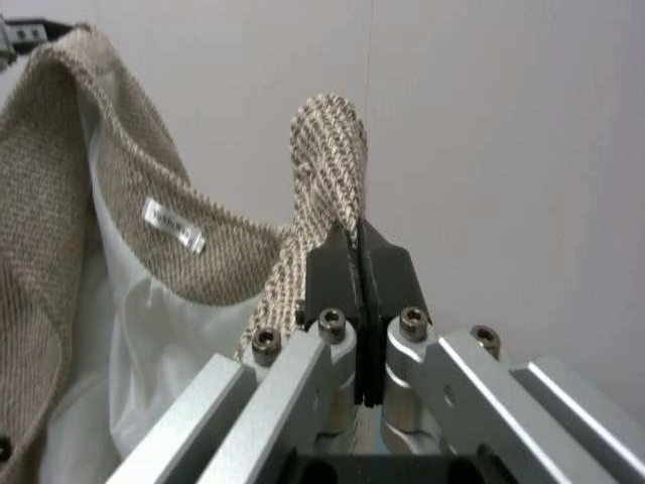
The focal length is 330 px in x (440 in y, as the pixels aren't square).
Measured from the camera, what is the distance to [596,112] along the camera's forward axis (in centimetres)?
53.3

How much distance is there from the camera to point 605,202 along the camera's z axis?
1.794 ft

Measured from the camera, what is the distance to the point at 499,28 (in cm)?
58.4

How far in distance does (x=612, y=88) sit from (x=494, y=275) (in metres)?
0.298

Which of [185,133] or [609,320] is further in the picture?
[185,133]

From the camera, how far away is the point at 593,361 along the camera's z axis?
59.3 cm

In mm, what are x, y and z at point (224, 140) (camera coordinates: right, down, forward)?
(-299, -242, 1035)

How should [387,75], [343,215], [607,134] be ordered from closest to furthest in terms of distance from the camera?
[343,215] → [607,134] → [387,75]

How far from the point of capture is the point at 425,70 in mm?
666

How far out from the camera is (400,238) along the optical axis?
0.762 meters

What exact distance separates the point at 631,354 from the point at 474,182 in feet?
1.130

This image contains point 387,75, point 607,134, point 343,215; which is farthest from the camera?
point 387,75

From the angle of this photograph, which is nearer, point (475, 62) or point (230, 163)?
point (475, 62)

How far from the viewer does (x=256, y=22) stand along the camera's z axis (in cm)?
88.0

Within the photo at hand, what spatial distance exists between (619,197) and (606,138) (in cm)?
7.6

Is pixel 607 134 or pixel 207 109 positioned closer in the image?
pixel 607 134

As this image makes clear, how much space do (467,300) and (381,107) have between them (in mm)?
369

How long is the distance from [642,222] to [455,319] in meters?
0.334

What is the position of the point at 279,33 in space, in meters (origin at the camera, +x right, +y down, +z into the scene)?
(-0.101, -0.405, 0.846)

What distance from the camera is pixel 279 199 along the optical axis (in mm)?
952

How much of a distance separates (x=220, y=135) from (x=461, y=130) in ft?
2.365

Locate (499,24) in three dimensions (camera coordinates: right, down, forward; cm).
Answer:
(32.4, -29.3, 58.2)

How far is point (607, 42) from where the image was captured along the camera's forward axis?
510mm
